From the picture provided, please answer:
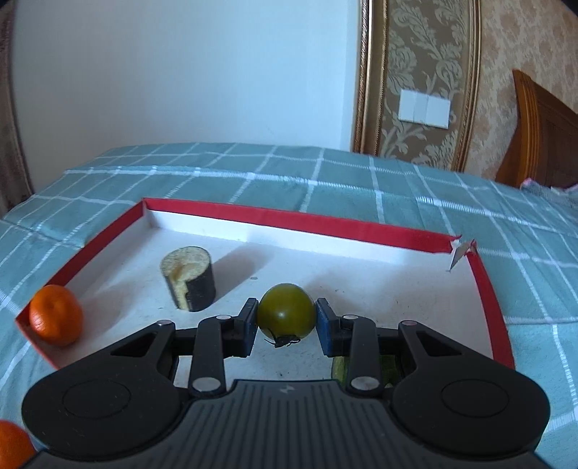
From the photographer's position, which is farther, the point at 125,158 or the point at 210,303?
the point at 125,158

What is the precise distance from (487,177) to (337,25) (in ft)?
2.460

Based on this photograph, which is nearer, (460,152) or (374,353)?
(374,353)

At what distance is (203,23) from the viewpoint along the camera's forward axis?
0.534 metres

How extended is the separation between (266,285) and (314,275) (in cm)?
3.8

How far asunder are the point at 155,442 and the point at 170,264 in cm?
14.2

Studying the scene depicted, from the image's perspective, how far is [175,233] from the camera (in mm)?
254

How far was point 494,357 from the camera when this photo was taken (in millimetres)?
119

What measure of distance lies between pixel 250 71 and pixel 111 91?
0.444 metres

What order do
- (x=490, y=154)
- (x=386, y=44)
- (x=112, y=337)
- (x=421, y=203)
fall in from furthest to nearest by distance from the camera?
(x=490, y=154)
(x=386, y=44)
(x=421, y=203)
(x=112, y=337)

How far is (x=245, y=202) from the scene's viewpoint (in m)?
0.317

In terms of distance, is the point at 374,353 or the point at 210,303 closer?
the point at 374,353

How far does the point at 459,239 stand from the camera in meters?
0.199

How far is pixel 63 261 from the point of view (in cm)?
21.4

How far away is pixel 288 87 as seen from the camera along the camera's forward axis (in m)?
0.663

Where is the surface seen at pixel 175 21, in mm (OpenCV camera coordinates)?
(-311, -616, 518)

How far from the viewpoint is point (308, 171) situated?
39.7 centimetres

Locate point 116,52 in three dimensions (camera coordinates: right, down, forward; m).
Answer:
(-0.514, -0.570, 0.540)

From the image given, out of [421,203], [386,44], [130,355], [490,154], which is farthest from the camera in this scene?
[490,154]

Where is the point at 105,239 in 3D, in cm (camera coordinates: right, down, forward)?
(-16.4, -0.1, 20.6)

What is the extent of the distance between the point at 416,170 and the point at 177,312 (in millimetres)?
440

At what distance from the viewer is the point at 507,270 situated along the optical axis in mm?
216

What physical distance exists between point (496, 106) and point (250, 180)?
0.915 m
